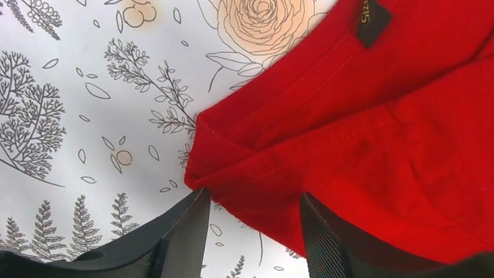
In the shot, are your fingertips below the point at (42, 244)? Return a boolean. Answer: False
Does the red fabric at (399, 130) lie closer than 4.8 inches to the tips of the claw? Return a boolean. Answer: True
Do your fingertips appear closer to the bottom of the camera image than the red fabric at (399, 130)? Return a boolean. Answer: True
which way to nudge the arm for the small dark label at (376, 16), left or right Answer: right
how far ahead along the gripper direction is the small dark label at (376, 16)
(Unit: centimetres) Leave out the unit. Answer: 4.8
